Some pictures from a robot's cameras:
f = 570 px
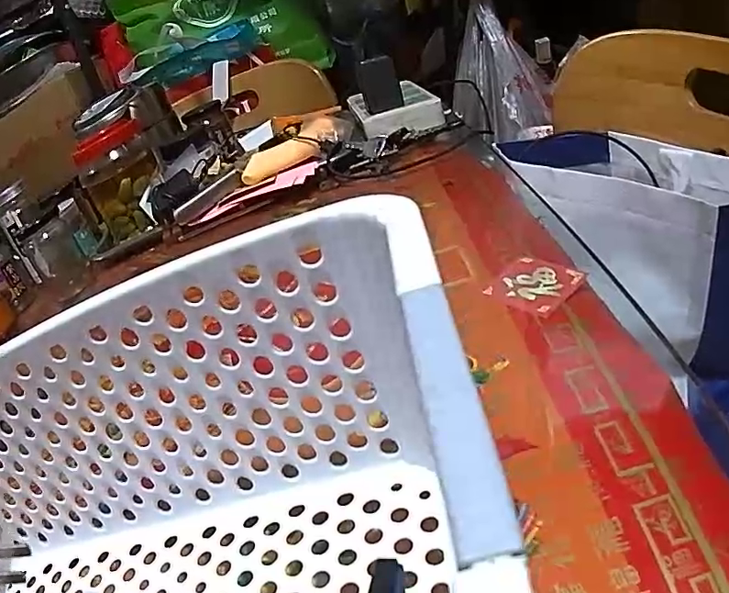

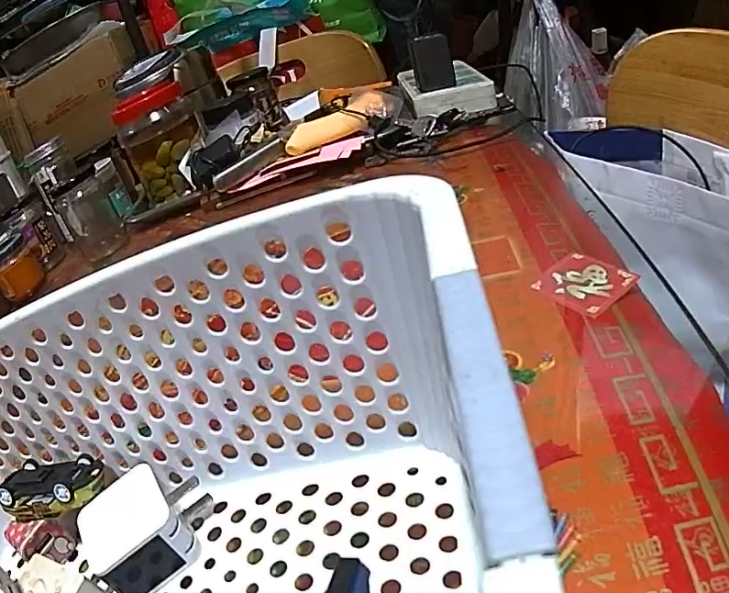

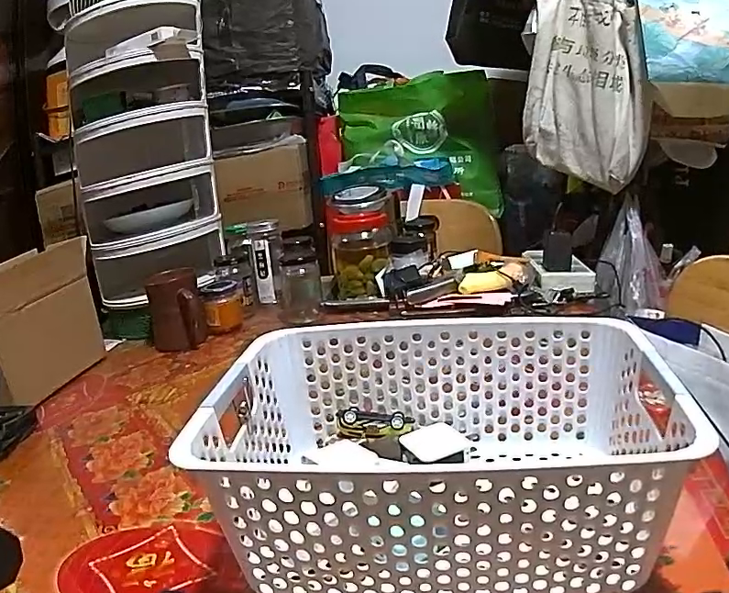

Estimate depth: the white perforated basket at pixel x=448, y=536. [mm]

277

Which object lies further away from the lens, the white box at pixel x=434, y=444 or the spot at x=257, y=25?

spot at x=257, y=25

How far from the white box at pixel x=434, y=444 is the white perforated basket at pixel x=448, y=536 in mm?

160

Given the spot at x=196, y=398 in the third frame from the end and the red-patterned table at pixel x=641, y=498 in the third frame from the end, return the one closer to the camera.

red-patterned table at pixel x=641, y=498 in the third frame from the end

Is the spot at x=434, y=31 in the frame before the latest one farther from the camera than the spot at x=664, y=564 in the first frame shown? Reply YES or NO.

YES.

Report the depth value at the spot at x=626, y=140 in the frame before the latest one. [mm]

550

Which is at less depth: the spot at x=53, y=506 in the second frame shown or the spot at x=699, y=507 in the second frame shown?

spot at x=699, y=507 in the second frame shown

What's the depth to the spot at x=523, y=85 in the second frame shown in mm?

749

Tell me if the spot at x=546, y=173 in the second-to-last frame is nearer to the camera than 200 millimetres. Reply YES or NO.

NO.

